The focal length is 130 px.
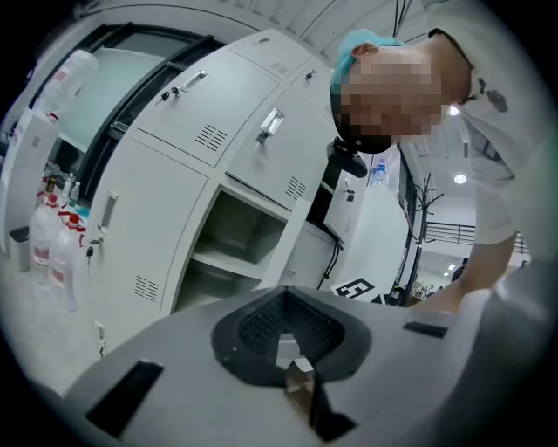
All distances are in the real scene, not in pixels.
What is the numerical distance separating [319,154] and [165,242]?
1.838 feet

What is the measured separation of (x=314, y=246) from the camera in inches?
18.53

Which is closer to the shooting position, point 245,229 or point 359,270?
point 359,270

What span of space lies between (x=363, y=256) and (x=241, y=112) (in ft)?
2.328

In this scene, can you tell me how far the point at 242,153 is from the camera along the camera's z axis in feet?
1.053

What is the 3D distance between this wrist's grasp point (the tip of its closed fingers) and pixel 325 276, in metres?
0.463

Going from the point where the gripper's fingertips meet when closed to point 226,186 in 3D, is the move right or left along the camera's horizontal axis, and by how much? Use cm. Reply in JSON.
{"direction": "left", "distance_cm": 15.0}

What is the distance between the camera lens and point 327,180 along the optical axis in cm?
58.0

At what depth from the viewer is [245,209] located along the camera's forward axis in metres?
0.743

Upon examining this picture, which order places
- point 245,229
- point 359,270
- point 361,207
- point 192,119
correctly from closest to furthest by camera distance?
point 192,119, point 359,270, point 361,207, point 245,229

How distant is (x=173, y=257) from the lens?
0.898ft

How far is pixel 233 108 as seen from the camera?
30.3 cm

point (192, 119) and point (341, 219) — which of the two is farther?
point (341, 219)

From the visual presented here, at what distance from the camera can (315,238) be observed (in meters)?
0.469

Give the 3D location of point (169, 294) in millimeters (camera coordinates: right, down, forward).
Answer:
(-301, 193, 268)

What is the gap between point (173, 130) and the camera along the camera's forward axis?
0.794 ft

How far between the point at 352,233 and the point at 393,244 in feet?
0.991

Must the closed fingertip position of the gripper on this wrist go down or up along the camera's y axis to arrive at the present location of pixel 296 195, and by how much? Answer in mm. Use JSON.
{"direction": "up", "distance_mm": 145}

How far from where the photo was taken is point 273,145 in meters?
0.359

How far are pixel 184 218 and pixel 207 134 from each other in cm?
22.7

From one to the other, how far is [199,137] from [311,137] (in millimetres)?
371

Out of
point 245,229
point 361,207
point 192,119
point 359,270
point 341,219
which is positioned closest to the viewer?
point 192,119

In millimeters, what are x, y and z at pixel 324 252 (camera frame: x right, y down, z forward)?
(173, 115, 498)

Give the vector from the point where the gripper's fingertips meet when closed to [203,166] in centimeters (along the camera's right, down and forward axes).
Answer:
(-20.4, -19.9, 18.2)

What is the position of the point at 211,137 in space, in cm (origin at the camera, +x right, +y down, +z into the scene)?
(-18.4, -22.9, 29.1)

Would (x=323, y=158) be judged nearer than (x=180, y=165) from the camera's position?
No

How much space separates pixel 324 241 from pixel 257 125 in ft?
1.509
